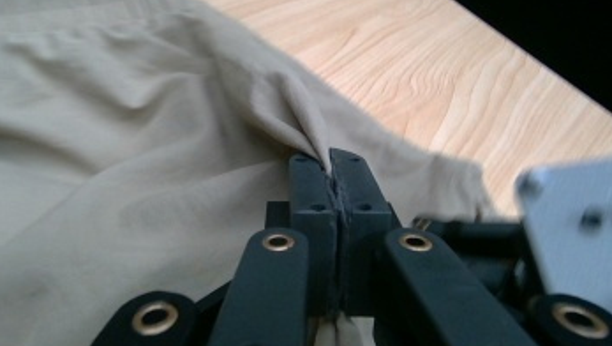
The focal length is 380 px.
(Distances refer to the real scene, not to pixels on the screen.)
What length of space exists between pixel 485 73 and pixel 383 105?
0.138m

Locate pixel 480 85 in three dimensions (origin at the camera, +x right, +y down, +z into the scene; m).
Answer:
(0.158, -0.080, 0.354)

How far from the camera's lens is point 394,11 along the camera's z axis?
0.381 metres

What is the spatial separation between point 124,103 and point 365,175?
18.3 cm

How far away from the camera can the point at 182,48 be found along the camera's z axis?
258 millimetres

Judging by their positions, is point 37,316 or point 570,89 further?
point 570,89

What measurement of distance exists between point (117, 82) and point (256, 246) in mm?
209

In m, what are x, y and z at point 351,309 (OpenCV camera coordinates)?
(0.010, 0.030, 0.085)

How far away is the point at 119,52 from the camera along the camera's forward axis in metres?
0.248

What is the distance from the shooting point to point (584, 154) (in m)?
0.343

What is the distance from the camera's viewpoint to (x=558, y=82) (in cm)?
40.1

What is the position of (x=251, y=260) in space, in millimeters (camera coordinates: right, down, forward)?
(-10, 15, 67)

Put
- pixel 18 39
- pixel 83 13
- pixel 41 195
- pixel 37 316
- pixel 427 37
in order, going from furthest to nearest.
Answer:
1. pixel 427 37
2. pixel 83 13
3. pixel 18 39
4. pixel 41 195
5. pixel 37 316

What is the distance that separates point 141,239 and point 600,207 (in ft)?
0.626

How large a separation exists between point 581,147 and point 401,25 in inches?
7.60

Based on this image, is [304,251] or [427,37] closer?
[304,251]

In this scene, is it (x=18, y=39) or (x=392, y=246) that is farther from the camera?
(x=18, y=39)

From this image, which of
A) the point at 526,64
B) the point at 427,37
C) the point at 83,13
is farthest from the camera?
the point at 526,64

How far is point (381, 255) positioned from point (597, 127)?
1.310 ft

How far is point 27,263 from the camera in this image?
0.175 metres

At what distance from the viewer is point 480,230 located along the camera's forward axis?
0.158 metres

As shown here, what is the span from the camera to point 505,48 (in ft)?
1.336

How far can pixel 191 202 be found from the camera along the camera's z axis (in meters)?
0.212
